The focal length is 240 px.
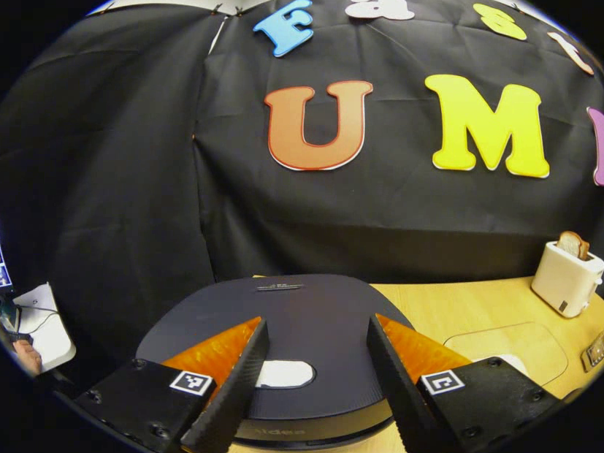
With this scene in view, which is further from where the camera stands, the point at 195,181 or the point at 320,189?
the point at 195,181

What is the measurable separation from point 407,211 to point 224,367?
513 mm

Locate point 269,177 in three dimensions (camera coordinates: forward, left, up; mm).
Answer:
(604, 90, 147)

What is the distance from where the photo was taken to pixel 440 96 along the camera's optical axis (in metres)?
0.39

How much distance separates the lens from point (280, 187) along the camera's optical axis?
0.60m

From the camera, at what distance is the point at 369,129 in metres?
0.50

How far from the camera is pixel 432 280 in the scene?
53.3 cm

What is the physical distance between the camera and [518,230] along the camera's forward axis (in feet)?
1.24

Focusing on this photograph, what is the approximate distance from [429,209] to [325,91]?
443mm

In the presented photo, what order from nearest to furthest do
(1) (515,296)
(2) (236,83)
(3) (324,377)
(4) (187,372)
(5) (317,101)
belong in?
1. (4) (187,372)
2. (3) (324,377)
3. (1) (515,296)
4. (5) (317,101)
5. (2) (236,83)

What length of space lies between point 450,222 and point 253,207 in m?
0.52

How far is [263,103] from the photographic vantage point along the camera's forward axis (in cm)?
60.5

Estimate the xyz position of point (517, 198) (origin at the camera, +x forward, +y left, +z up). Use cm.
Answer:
(36.3, -50.1, 7.7)

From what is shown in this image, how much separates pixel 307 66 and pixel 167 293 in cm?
93.3

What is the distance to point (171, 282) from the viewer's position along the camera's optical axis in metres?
0.68

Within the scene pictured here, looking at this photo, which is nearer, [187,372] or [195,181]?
[187,372]

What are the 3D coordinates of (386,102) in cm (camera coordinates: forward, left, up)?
(46.3, -19.9, 34.6)

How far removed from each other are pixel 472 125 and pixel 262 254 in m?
0.71

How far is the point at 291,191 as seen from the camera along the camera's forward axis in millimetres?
587

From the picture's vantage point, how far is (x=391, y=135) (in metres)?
0.48

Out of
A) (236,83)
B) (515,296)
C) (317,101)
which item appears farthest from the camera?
(236,83)

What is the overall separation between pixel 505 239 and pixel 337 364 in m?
0.56

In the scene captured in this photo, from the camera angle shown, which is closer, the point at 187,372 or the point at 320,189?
the point at 187,372
